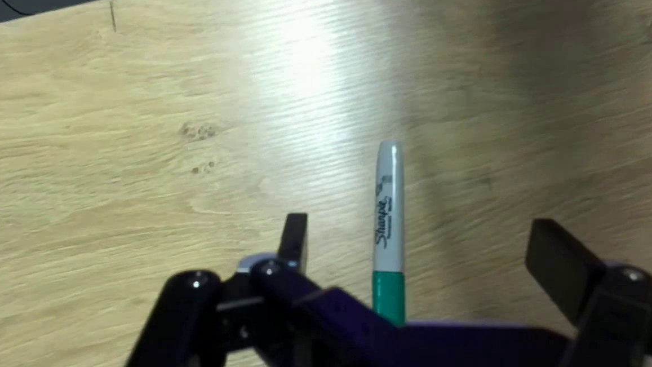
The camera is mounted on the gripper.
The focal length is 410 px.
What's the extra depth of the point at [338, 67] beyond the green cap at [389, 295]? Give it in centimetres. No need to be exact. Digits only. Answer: 4
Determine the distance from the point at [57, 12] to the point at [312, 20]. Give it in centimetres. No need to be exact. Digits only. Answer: 19
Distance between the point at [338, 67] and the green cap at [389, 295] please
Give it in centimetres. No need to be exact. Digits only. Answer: 16
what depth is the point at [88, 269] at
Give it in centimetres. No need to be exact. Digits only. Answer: 28
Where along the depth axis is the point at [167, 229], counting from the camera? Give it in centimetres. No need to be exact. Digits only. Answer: 29
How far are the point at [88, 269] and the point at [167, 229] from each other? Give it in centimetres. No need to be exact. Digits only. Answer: 6
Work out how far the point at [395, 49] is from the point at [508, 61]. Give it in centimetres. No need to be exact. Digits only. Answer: 8
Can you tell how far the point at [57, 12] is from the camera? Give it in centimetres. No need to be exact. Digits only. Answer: 32
